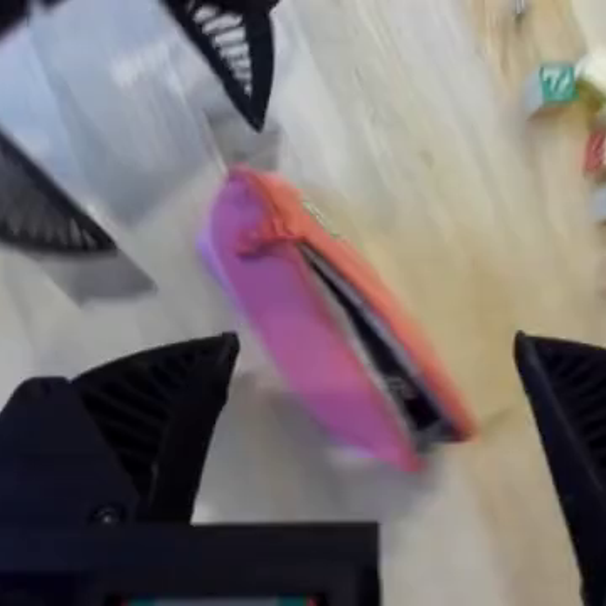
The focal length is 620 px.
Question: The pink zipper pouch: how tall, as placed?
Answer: 9.3 centimeters

